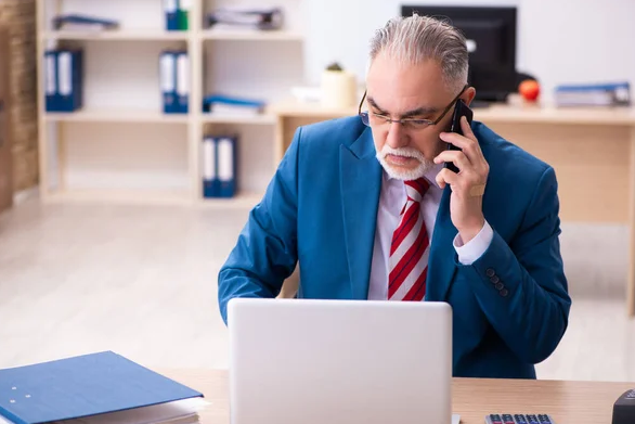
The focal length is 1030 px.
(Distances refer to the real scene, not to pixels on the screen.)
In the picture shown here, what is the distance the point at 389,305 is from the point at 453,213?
46 centimetres

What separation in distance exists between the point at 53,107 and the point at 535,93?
3104 mm

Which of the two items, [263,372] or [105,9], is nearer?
[263,372]

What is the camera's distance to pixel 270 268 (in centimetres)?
193

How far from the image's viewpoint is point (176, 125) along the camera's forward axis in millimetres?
6552

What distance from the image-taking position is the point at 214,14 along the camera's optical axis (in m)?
6.08

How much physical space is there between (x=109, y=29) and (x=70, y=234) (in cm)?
145

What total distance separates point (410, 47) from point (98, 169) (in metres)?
5.14

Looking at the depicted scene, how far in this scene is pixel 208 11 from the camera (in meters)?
6.33

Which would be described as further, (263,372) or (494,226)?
(494,226)

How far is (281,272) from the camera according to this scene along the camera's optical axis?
77.4 inches

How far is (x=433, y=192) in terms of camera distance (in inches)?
73.9

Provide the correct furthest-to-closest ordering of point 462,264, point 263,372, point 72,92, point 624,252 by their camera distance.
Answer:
point 72,92 → point 624,252 → point 462,264 → point 263,372

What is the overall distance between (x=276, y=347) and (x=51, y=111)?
17.3 ft

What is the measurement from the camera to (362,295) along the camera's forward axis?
1.81m

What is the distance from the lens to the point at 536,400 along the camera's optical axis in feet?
5.13

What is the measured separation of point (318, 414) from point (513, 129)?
329 cm

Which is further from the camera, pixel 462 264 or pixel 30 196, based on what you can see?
pixel 30 196

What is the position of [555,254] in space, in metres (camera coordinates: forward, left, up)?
(1.82, -0.42, -0.07)

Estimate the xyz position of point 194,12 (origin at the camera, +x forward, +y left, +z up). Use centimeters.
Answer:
(600, 71, 116)

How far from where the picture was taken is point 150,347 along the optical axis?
3740mm

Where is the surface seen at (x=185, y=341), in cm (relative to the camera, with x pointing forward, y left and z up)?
(383, 49, -48)

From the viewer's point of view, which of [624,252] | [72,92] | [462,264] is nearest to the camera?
[462,264]
